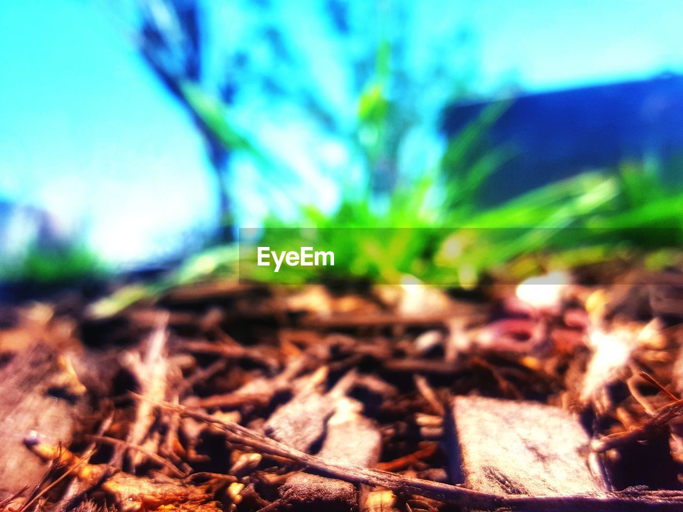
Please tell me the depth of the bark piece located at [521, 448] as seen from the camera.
Maybe 0.112 m.
